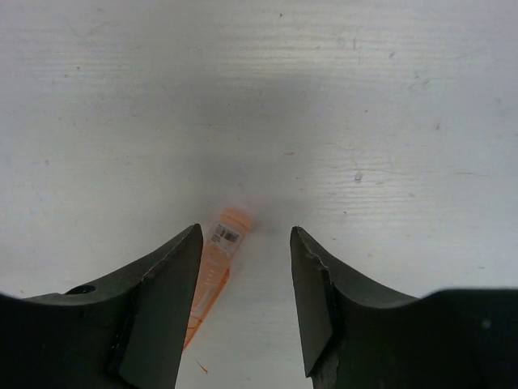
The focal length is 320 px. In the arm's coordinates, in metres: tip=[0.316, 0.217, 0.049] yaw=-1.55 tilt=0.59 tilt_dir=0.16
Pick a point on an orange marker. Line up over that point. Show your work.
Orange marker: at (229, 231)
Spot straight below the gripper: (254, 208)
Gap right in the image ≈ -0.013 m
Gap up in the image ≈ -0.009 m
Image right, in the arm's axes = (cos(yaw), sin(yaw)) = (cos(-1.55), sin(-1.55)) = (0.021, -1.000)
Image up, in the arm's axes = (-sin(yaw), cos(yaw)) = (1.000, 0.021)
Move = gap right × image right + gap up × image up = -0.013 × (0.021, -1.000) + (-0.009) × (1.000, 0.021) = (-0.009, 0.013) m
Goal = tip + move = (0.316, 0.217) + (-0.009, 0.013) = (0.307, 0.230) m
Distance to move = √((-0.009)² + 0.013²) = 0.016 m
Lined up already (within 0.02 m)? 0.016 < 0.02, so yes
